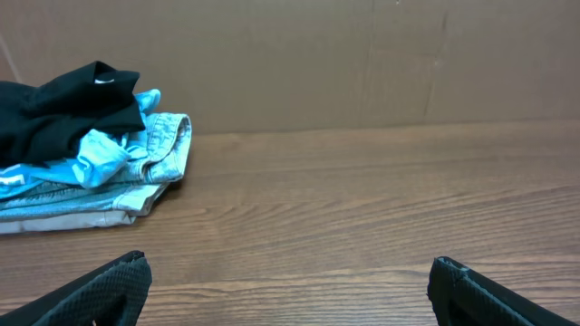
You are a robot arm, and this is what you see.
200 mm forward along the gripper axis — would that still leave it short of the black fabric at pixel x=51, y=112? Return a boolean.
Answer: true
The black fabric at pixel x=51, y=112 is to the right of the end effector, true? Return a boolean.
Answer: false
